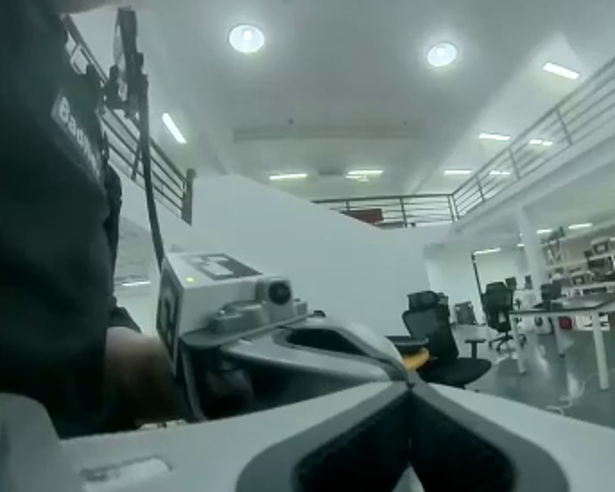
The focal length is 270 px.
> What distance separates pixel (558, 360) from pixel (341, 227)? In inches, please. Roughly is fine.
Roughly 141 in.
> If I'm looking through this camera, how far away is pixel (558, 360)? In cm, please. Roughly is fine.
Roughly 195 cm.
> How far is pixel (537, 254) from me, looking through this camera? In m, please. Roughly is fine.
Roughly 3.41 m.
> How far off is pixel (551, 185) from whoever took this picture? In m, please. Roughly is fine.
Roughly 2.87 m.
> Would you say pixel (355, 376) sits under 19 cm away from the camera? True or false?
True.
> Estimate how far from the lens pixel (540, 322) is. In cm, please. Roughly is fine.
Roughly 307 cm.
